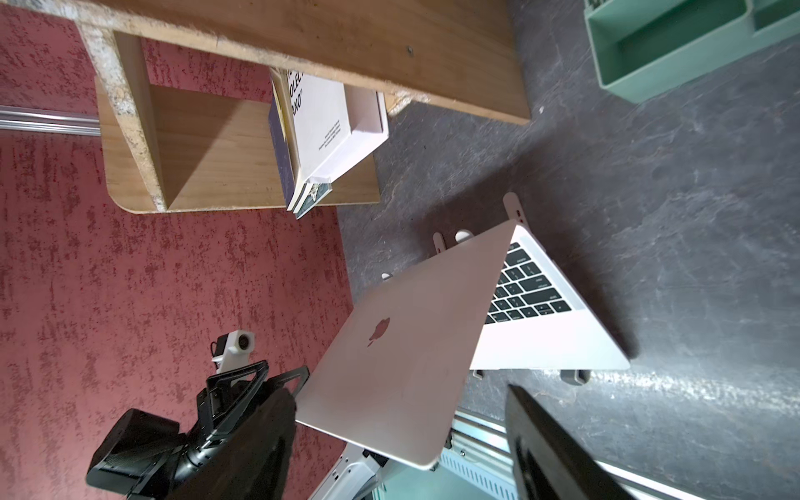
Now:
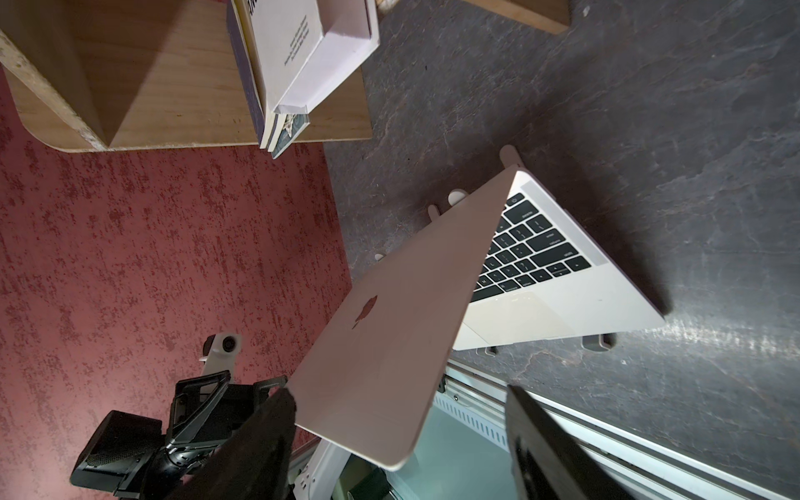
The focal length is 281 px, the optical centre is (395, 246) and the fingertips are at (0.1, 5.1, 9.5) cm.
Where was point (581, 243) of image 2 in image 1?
[562, 288]
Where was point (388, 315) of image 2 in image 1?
[403, 336]
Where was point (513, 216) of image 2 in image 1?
[509, 260]
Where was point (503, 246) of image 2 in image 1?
[500, 282]
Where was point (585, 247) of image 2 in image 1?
[566, 292]
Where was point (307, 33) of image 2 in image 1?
[339, 131]
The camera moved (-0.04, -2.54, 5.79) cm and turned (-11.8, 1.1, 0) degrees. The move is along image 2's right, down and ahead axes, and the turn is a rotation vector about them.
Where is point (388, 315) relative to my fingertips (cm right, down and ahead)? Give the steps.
In image 1: (403, 336)
Lens distortion: small
Without the rotation = (403, 336) rotated by (11.8, -1.1, 0) degrees = (397, 275)
Shift in y = 275 − 315 = -40 px
Pixels from centre = 275 − 246 = 29 px
Depth = (focal length × move down − pixels from centre × move ahead) / shift = (281 × (-2.54) − 29 × 5.79) / (-40) = (-713.74 − 167.91) / (-40) = -881.65 / (-40) = 22.0 cm
Right of the camera ≈ -0.5 cm
Down from the camera ≈ 5.1 cm
Offset = (right, down, depth) − fingertips = (-0.5, 5.1, 22.0) − (0.1, 5.1, 9.5) = (-0.6, 0.0, 12.5) cm
Is that point where the fingertips would close? no
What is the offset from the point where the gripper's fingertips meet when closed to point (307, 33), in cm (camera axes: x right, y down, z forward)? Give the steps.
In image 1: (339, 131)
Lens distortion: small, but non-square pixels can throw off triangulation
Depth ≈ 19.7 cm
Right of the camera ≈ -6.2 cm
Down from the camera ≈ -13.9 cm
Offset = (right, down, depth) − fingertips = (-6.2, -13.9, 19.7) − (0.1, 5.1, 9.5) = (-6.3, -19.0, 10.2) cm
Is that point where the fingertips would close? no
